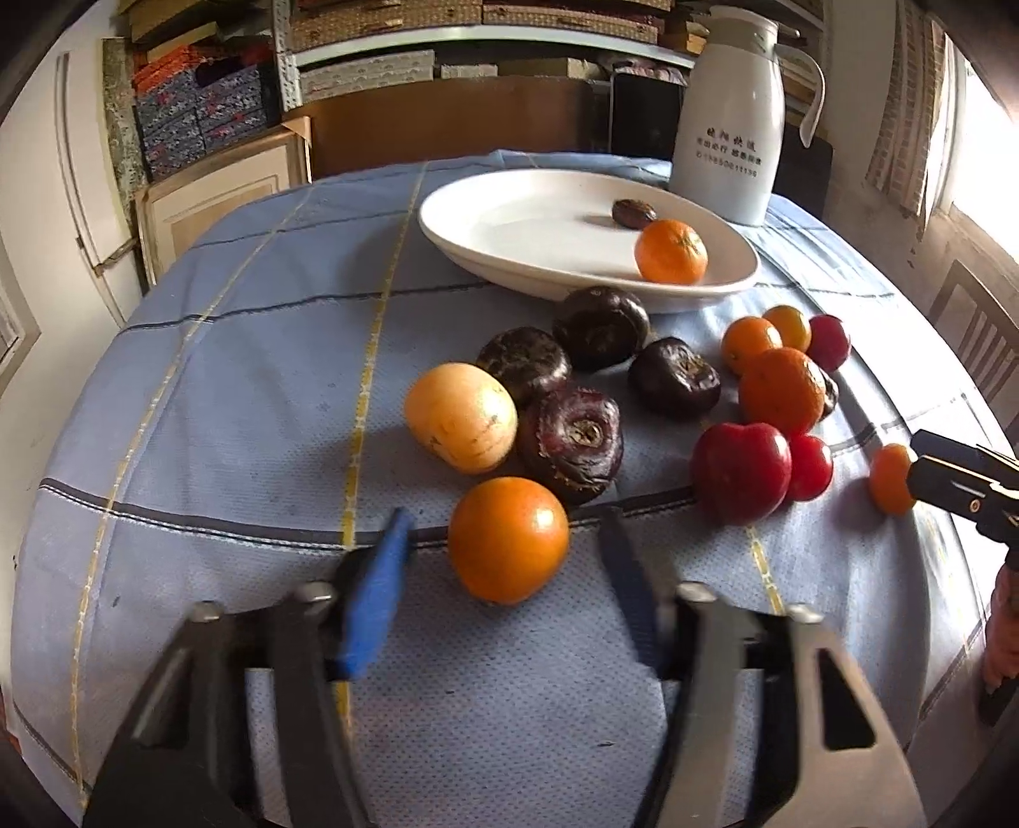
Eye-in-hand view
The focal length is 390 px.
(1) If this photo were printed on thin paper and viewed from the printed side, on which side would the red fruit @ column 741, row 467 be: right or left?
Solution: right
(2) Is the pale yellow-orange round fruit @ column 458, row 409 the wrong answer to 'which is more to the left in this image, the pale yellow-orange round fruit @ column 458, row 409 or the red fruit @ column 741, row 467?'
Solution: no
